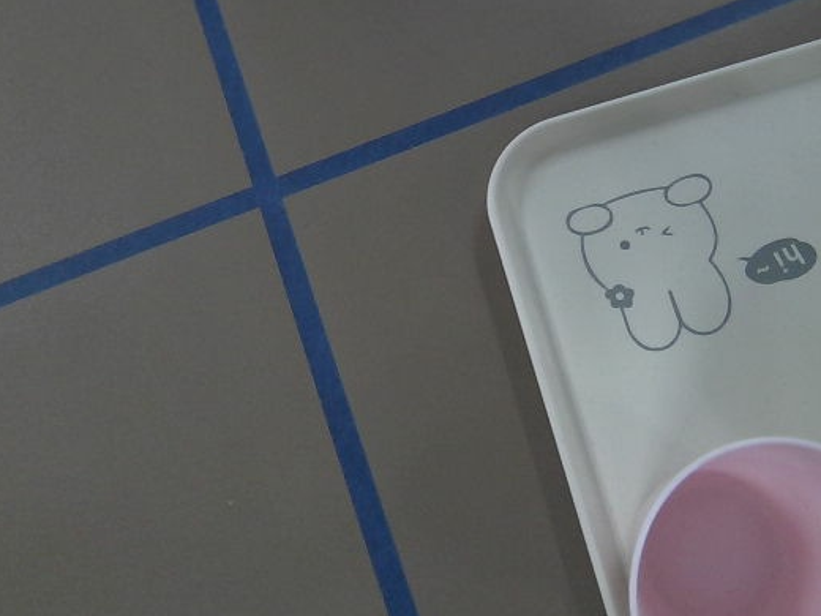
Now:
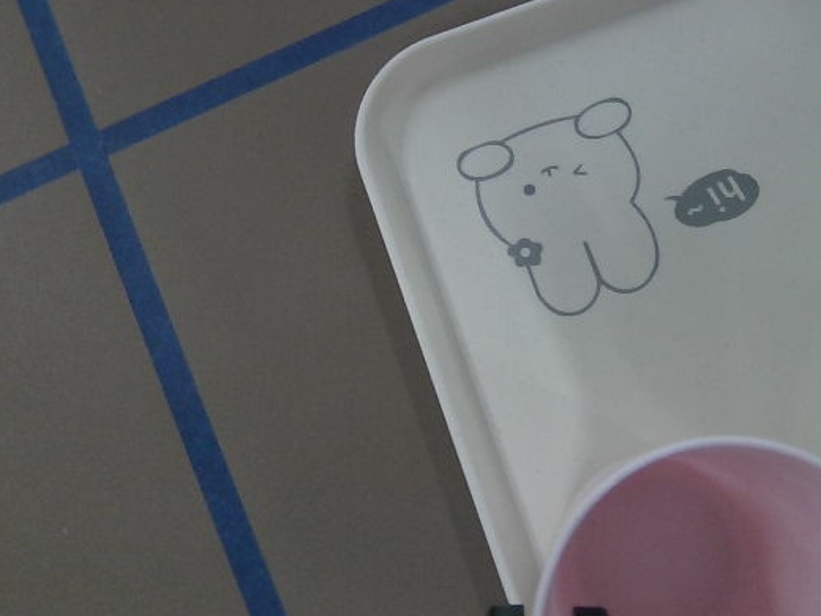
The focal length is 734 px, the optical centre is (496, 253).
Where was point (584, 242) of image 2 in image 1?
[669, 291]
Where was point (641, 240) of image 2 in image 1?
[717, 293]
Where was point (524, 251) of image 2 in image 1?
[619, 295]
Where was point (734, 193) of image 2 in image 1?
[796, 258]
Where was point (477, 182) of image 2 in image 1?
[582, 236]
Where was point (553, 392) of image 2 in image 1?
[639, 413]
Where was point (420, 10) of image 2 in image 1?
[540, 95]
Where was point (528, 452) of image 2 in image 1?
[616, 462]
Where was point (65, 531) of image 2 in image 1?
[232, 501]
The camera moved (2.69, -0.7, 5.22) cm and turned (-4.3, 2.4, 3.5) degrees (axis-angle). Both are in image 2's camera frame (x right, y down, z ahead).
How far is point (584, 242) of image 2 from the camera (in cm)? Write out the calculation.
In image 1: (669, 291)
Lens distortion: small
Without the rotation = (669, 291) rotated by (4.3, -2.4, -3.5) degrees = (637, 226)
Disparity in x = 637 - 584 = 53 px
Pixels from centre = 637 - 496 = 141 px
Depth = (focal length * move right - pixels from centre * move ahead) / disparity = (734 * 2.69 - 141 * 5.22) / 53 = (1974.46 - 736.02) / 53 = 1238.44 / 53 = 23.4 cm
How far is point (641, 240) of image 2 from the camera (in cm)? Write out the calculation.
In image 1: (717, 293)
Lens distortion: small
Without the rotation = (717, 293) rotated by (4.3, -2.4, -3.5) degrees = (684, 225)
Disparity in x = 684 - 641 = 43 px
Pixels from centre = 684 - 496 = 188 px
Depth = (focal length * move right - pixels from centre * move ahead) / disparity = (734 * 2.69 - 188 * 5.22) / 43 = (1974.46 - 981.36) / 43 = 993.1 / 43 = 23.1 cm
